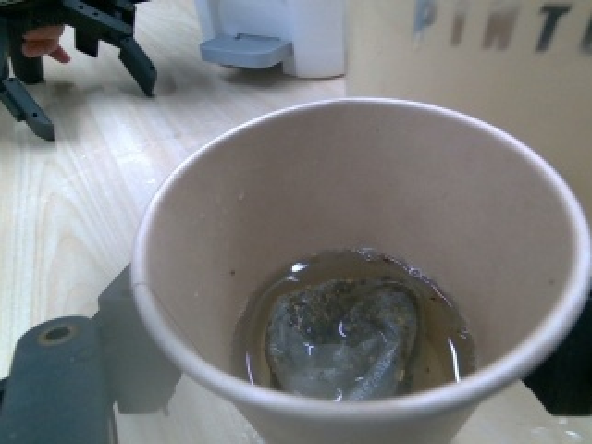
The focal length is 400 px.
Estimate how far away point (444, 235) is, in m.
0.10
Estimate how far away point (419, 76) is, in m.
0.13
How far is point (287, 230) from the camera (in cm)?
11.6
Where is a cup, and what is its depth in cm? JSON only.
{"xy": [393, 176], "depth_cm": 10.3}
